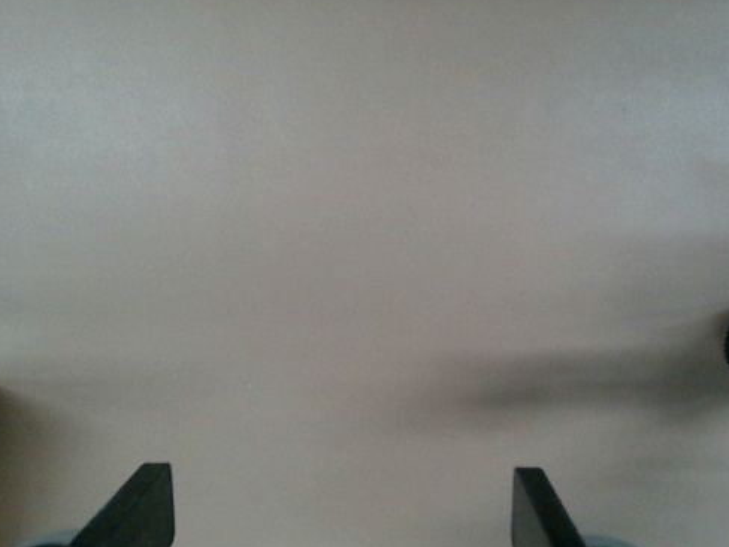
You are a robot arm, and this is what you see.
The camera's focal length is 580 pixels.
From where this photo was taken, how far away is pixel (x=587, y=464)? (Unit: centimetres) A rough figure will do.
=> I'd say 60 cm.
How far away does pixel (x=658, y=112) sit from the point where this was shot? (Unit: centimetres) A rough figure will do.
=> Somewhere near 54 cm.
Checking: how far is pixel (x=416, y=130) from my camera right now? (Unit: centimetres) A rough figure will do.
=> Its depth is about 55 cm.
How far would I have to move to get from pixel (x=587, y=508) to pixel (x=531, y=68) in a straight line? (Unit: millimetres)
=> Best guess: 457 mm.
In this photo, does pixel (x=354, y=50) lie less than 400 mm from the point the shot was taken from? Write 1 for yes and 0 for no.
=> 0
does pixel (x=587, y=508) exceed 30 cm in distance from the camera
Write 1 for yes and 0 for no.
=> 1
